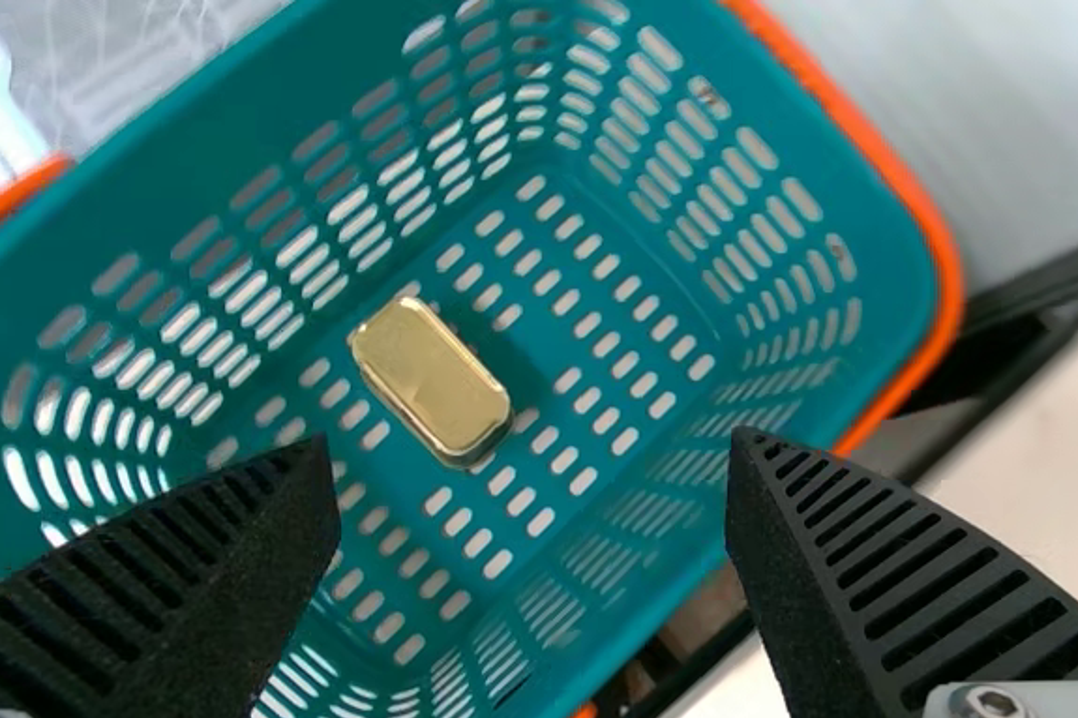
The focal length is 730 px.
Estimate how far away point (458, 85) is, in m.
0.374
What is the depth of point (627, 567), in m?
0.304
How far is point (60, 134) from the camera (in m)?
0.531
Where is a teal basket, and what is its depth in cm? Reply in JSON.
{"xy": [638, 210], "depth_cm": 47.2}
